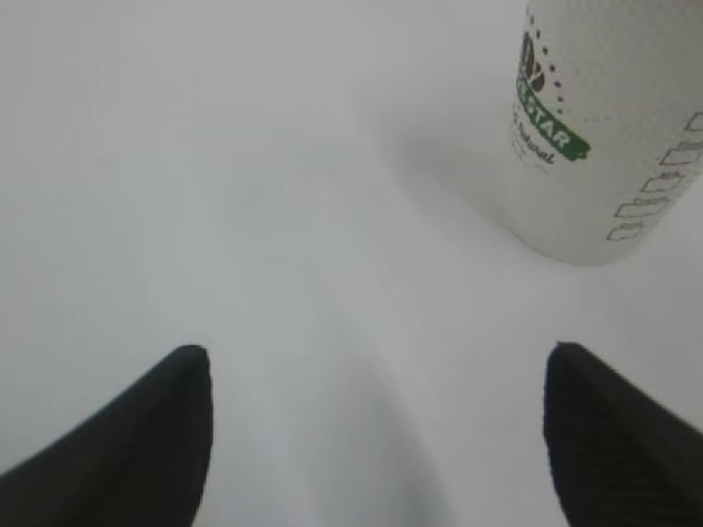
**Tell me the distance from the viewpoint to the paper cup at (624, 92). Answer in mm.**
around 166 mm

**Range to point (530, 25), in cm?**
around 18.3 cm

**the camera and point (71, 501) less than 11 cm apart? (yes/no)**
yes

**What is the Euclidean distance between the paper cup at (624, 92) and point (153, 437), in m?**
around 0.143 m

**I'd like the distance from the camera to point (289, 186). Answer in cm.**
around 25.4 cm

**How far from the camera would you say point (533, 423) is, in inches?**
around 7.7 in

